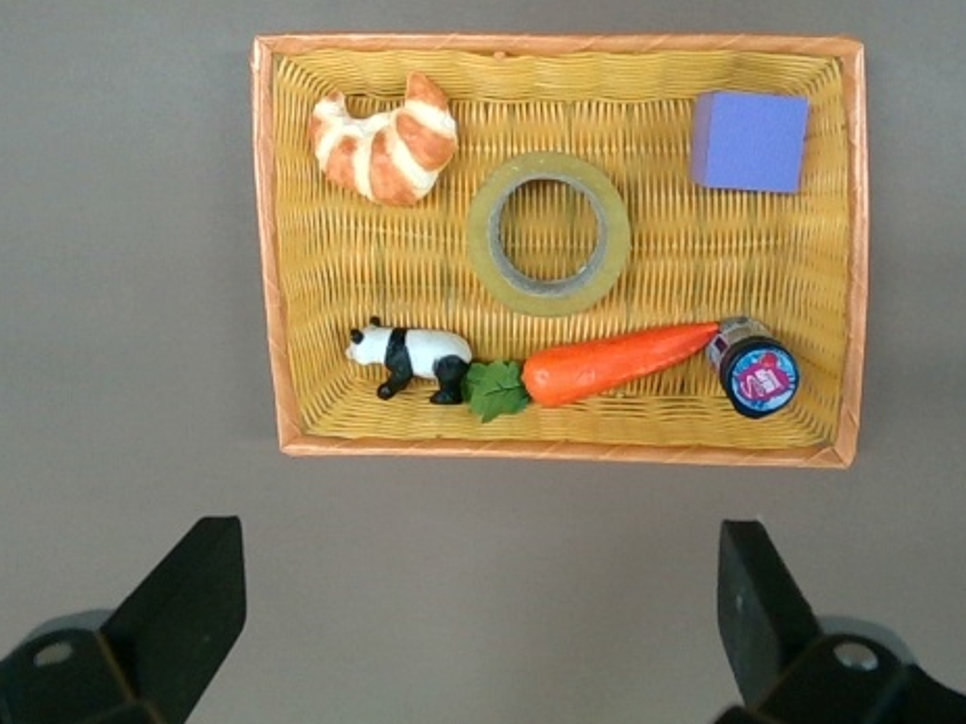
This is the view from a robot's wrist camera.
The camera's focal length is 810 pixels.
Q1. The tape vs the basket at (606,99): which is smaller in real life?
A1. tape

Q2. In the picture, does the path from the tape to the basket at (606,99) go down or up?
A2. up

